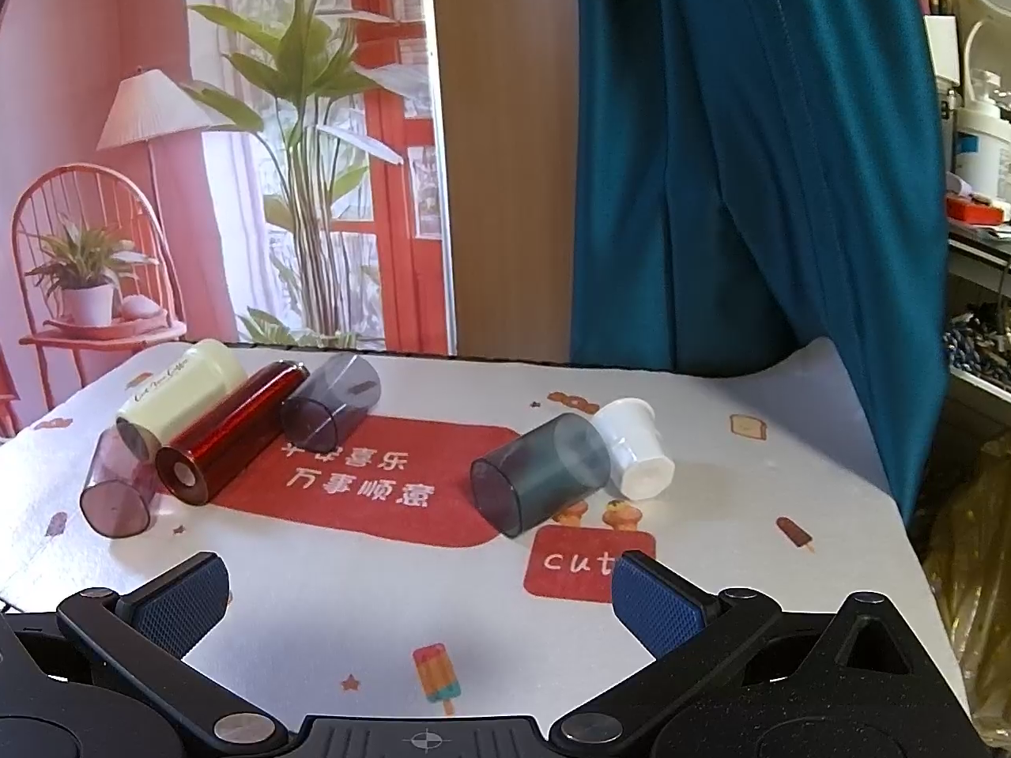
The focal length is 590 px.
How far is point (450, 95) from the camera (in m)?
0.753
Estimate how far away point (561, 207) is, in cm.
66.2
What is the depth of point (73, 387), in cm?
114.6
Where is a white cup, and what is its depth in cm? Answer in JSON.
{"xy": [643, 472], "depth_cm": 44.1}
